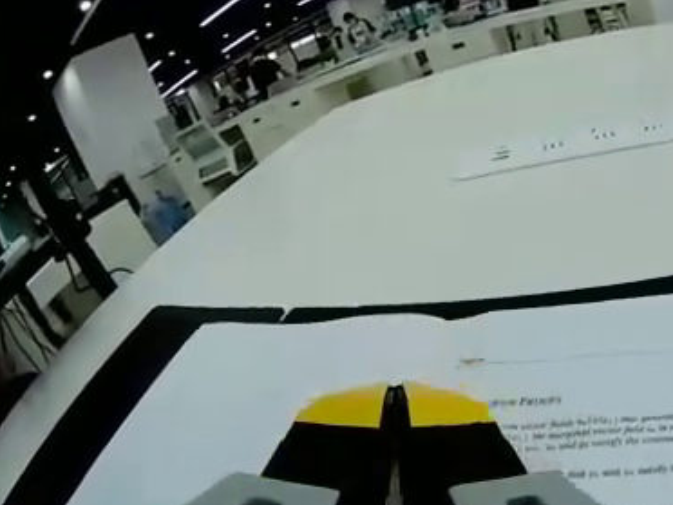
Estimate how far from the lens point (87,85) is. Looks like 344.3 centimeters.
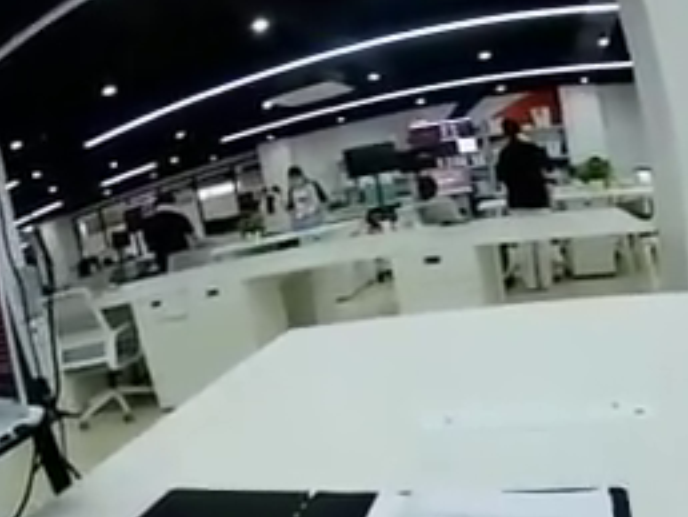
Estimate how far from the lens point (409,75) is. Looks like 651.9 centimeters.
